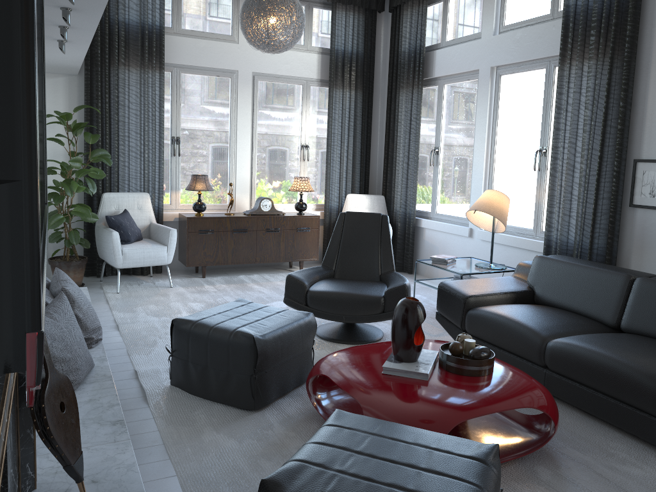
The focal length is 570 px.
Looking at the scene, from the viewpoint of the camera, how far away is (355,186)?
6.51m

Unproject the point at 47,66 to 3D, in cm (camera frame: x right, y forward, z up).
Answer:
(-235, 474, 131)

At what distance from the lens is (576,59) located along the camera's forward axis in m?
4.14

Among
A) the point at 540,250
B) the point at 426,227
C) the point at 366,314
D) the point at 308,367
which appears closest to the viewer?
the point at 308,367

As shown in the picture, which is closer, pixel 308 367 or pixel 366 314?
pixel 308 367

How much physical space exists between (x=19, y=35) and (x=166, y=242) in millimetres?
4810

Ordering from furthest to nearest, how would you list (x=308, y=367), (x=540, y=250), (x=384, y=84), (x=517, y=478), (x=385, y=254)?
(x=384, y=84) → (x=540, y=250) → (x=385, y=254) → (x=308, y=367) → (x=517, y=478)

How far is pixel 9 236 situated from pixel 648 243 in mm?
4115

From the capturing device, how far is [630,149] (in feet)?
12.8

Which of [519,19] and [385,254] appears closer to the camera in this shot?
[385,254]

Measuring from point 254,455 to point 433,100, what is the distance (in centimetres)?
452

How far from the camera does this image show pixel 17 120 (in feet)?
1.45

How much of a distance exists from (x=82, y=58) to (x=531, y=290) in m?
3.64

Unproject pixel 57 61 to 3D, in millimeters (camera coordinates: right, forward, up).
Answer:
(-2120, 4446, 1269)

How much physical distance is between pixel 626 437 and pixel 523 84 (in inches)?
124

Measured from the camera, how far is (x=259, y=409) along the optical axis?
2.73 m

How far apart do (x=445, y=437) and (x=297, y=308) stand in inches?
80.0

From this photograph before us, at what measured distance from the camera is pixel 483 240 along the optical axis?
17.2ft

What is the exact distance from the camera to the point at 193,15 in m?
5.68

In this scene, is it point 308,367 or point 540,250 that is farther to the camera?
point 540,250

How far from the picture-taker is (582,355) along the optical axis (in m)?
2.72

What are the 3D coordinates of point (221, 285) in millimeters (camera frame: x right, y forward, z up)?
(-985, 5273, -577)

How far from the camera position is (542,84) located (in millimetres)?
4663
